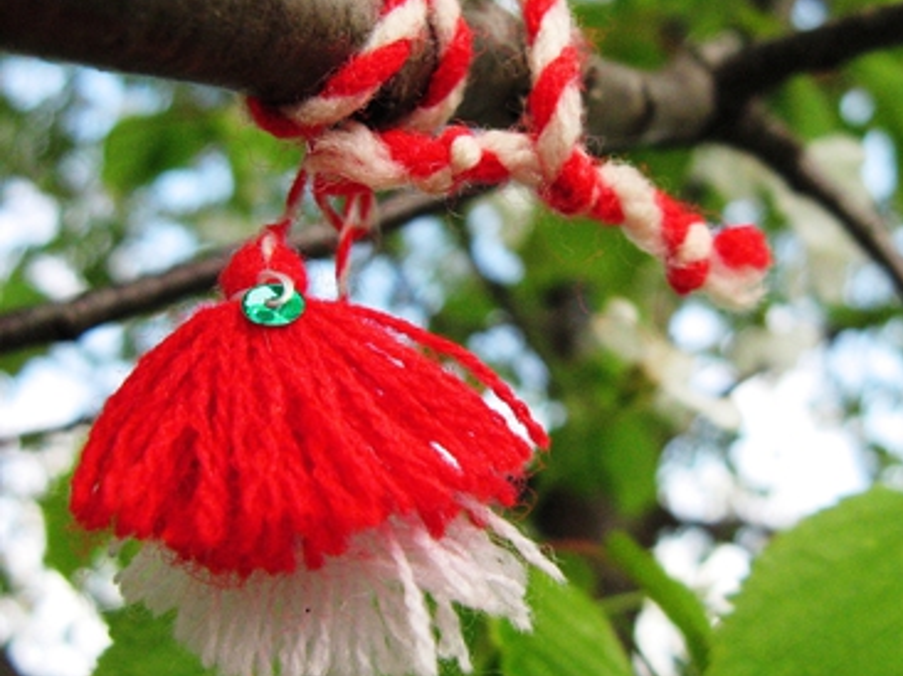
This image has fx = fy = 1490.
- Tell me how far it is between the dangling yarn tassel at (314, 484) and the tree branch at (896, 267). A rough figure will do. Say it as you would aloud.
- Fourteen centimetres
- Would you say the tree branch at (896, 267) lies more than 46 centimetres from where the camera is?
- Nope
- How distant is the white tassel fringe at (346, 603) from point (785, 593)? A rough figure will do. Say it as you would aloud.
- Five centimetres
